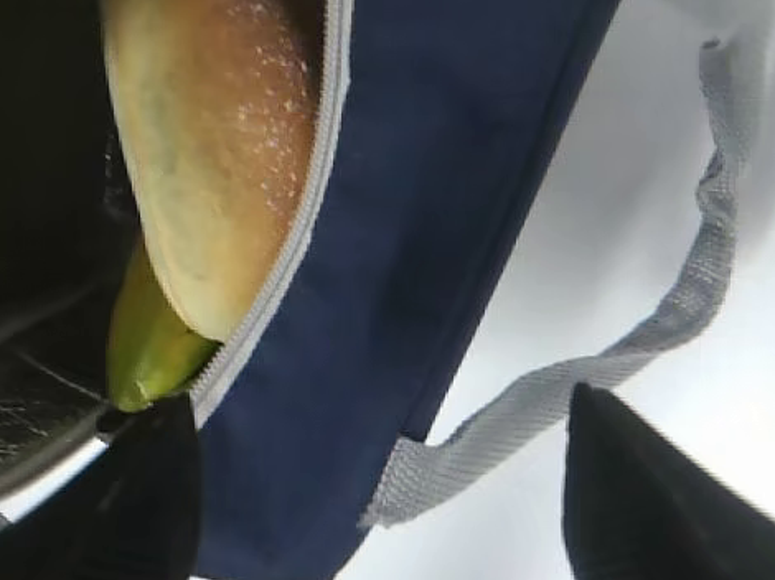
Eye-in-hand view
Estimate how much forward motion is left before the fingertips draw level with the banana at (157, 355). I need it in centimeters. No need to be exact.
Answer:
11 centimeters more.
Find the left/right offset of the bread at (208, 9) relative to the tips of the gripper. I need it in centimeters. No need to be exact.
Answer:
About 4 centimeters left, I think.
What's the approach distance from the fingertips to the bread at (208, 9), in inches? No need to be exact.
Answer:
It's 4 inches.
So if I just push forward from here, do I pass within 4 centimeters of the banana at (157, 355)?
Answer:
Nope
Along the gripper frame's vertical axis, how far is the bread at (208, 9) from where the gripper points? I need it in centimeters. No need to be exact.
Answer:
It's 5 centimeters up in the gripper's frame.
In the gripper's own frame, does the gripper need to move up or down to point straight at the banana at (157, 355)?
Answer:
Shift down.
